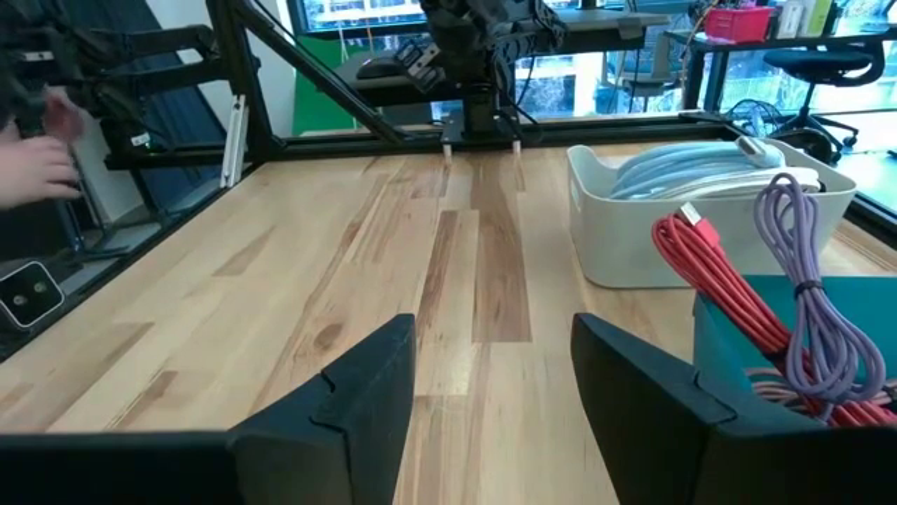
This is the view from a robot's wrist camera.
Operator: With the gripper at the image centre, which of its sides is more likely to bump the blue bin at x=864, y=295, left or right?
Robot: right
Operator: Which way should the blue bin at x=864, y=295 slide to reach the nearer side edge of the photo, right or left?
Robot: right
